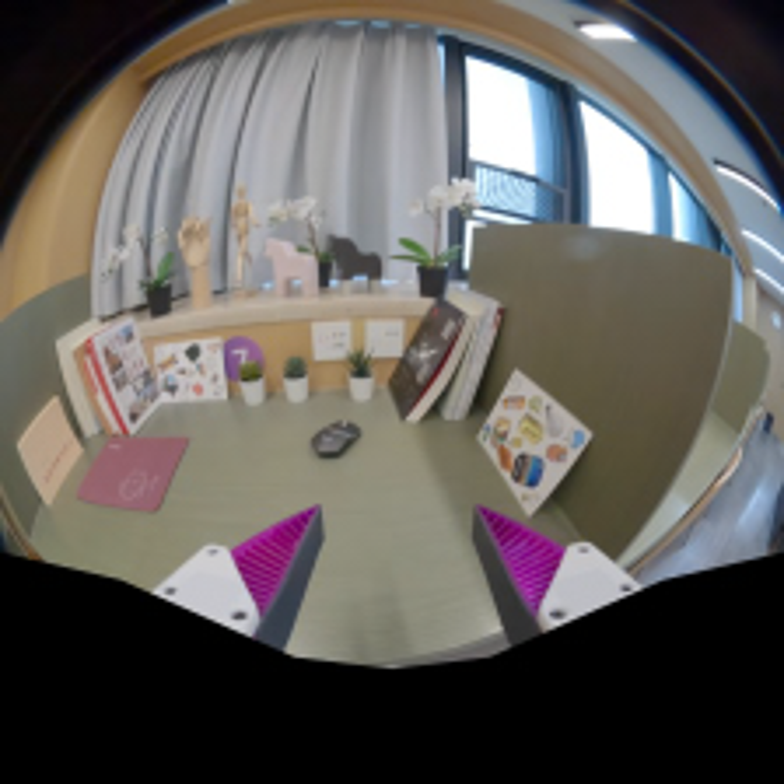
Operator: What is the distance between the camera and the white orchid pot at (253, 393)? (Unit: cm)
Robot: 63.9 cm
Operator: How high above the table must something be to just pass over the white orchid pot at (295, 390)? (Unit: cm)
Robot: 5.4 cm
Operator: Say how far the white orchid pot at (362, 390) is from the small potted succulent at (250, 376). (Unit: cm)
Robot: 25.6 cm
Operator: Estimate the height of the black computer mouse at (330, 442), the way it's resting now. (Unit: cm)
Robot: 2.8 cm
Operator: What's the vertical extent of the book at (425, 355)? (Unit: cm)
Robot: 20.4 cm
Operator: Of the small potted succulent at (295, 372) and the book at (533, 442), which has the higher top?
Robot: the book
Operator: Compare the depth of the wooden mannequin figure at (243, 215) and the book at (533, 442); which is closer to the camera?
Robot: the book
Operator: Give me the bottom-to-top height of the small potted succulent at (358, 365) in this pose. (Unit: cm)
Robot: 9.8 cm
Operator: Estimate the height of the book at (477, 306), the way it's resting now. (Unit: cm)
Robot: 23.7 cm
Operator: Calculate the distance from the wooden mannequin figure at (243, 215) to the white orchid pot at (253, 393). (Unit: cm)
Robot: 48.6 cm
